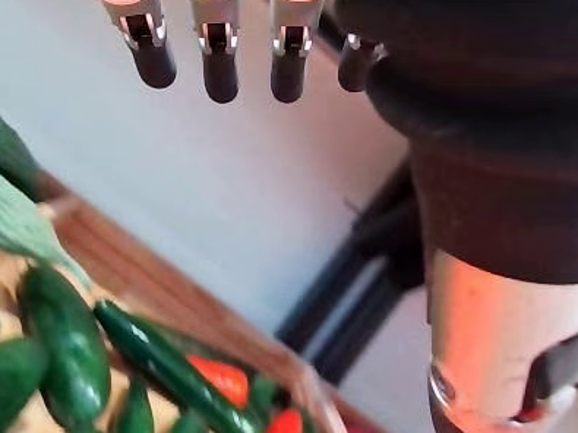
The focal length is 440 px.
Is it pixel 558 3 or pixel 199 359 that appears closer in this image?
pixel 558 3

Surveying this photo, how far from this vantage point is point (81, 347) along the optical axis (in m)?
0.318

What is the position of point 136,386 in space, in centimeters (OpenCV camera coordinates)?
(-12.6, 14.0, 36.3)

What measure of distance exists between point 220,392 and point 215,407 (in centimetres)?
1.5

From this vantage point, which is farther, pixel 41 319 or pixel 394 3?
pixel 41 319

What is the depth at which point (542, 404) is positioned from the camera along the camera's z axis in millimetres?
91

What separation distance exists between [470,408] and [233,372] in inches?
17.20

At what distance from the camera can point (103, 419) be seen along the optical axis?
313 millimetres

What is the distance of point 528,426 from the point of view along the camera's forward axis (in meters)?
0.096

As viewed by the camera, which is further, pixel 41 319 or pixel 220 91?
pixel 41 319

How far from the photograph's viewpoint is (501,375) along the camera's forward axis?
0.088 metres

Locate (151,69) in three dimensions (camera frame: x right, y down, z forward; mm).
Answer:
(-54, -58, 169)

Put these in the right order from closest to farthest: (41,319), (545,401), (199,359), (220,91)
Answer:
(545,401)
(220,91)
(41,319)
(199,359)

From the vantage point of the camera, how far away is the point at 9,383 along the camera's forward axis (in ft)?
0.827

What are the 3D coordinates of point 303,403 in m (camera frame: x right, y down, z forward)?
(0.017, 0.228, 0.551)

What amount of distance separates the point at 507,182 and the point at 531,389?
4.8 cm

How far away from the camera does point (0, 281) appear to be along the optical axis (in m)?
0.345

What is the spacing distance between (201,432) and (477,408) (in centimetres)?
29.5

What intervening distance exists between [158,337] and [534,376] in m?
0.360

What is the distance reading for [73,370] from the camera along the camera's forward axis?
0.306 meters

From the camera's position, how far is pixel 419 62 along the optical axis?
0.200ft

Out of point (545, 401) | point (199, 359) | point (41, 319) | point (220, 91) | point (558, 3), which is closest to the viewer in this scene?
point (558, 3)
